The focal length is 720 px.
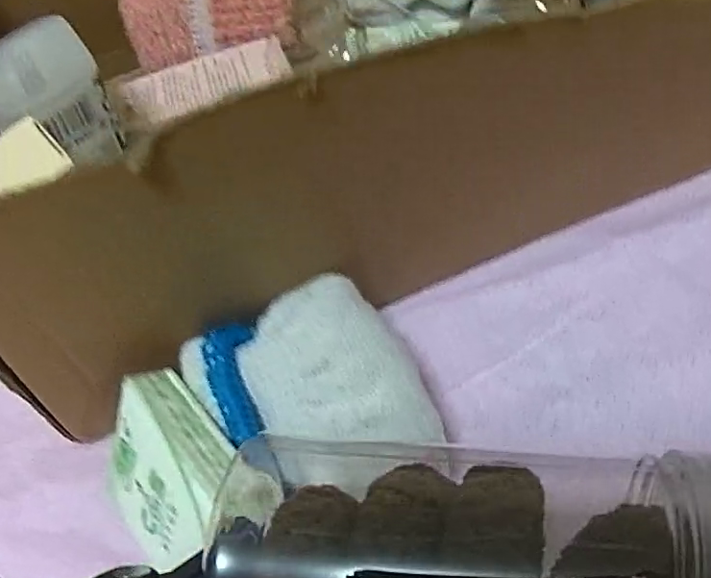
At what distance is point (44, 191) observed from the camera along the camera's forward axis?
152 mm

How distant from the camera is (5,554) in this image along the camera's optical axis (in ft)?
0.680

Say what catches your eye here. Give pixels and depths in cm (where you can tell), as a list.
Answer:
- cardboard box [340, 165]: 18.4 cm
- clear jar [494, 569]

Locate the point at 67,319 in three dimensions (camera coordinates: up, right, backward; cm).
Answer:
(-0.7, -7.9, -18.5)

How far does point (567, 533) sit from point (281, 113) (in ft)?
0.362

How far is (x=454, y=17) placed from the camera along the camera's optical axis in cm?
32.5

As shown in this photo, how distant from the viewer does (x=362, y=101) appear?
170mm

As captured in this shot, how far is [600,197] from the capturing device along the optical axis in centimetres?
25.1

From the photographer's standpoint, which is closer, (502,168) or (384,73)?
(384,73)

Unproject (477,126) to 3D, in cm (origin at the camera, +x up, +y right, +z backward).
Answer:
(4.5, 3.2, -19.3)

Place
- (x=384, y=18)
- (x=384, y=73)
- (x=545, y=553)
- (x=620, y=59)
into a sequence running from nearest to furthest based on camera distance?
(x=545, y=553) < (x=384, y=73) < (x=620, y=59) < (x=384, y=18)

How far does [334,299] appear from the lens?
20.5 centimetres

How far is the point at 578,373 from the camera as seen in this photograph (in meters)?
0.223

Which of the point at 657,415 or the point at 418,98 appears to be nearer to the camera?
the point at 418,98

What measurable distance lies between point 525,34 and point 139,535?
0.173m

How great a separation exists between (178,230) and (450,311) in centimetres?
10.4

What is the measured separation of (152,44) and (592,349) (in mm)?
235

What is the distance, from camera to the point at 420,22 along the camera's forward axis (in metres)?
0.324
